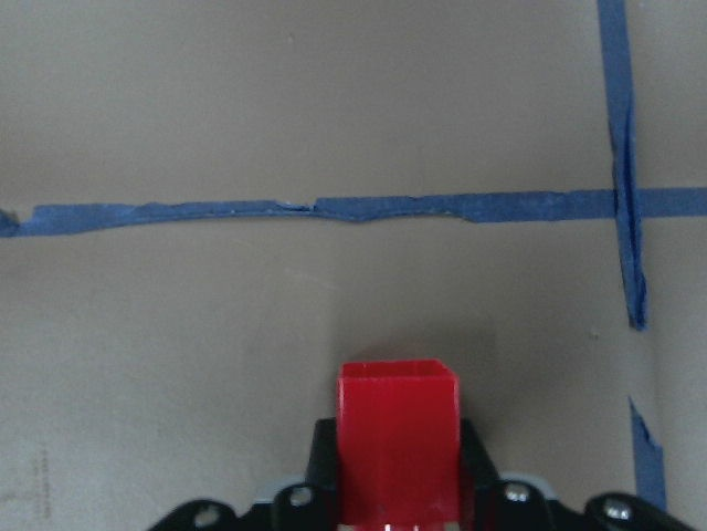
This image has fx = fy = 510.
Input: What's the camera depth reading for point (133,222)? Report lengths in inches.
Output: About 6.5 inches
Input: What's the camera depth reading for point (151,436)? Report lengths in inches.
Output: About 6.3 inches
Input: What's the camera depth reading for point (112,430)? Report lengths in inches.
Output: About 6.3 inches
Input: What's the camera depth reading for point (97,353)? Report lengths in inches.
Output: About 6.3 inches
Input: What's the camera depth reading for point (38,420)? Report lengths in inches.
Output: About 6.2 inches
